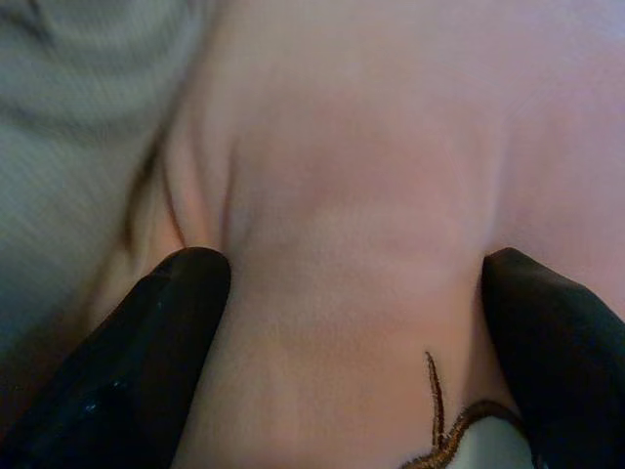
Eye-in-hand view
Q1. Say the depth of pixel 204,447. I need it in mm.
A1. approximately 73 mm

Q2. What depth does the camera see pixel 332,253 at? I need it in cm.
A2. approximately 8.6 cm

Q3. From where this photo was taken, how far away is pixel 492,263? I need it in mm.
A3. approximately 90 mm

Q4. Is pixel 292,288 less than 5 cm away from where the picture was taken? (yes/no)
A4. no

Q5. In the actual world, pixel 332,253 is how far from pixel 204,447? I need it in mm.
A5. approximately 44 mm

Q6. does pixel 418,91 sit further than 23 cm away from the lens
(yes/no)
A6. no

